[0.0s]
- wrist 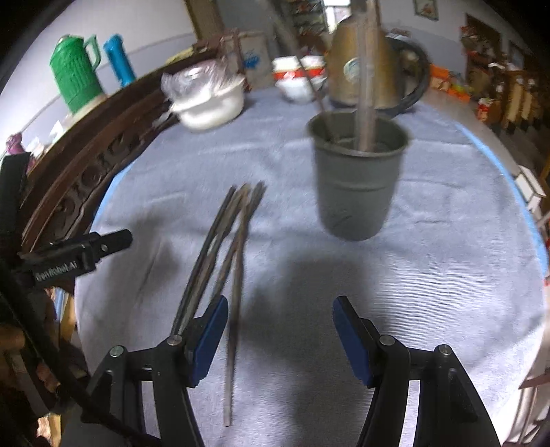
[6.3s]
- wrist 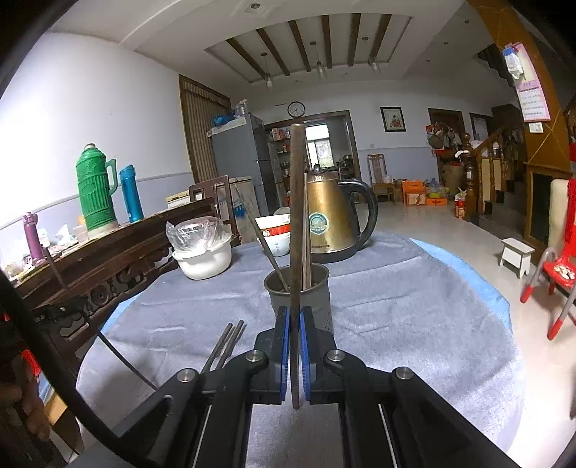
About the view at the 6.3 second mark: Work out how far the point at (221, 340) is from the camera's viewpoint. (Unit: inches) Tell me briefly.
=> Maybe 12.5 in.
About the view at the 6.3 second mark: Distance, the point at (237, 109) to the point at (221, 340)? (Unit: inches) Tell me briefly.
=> 127.4 in
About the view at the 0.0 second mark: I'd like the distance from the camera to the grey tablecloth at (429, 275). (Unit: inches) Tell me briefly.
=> I'd estimate 6.3 in.
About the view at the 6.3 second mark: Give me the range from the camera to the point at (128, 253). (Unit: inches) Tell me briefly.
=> Maybe 21.5 in.
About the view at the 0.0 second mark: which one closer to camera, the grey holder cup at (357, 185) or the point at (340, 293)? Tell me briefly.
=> The grey holder cup at (357, 185) is closer to the camera.
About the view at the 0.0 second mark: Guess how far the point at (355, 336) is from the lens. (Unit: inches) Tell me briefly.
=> The point at (355, 336) sits about 3.1 in away.
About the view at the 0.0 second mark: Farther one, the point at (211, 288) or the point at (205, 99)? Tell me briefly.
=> I think the point at (205, 99).
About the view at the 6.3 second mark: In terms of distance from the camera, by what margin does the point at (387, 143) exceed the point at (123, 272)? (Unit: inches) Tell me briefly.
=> 131.6 in more distance.
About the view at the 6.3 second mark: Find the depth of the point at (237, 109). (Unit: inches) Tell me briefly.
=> I'd estimate 102.5 in.
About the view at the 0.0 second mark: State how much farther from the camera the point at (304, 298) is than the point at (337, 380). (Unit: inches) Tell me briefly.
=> 1.7 in farther.
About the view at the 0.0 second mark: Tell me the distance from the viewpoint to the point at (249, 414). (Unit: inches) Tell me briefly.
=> Its depth is about 5.0 in.
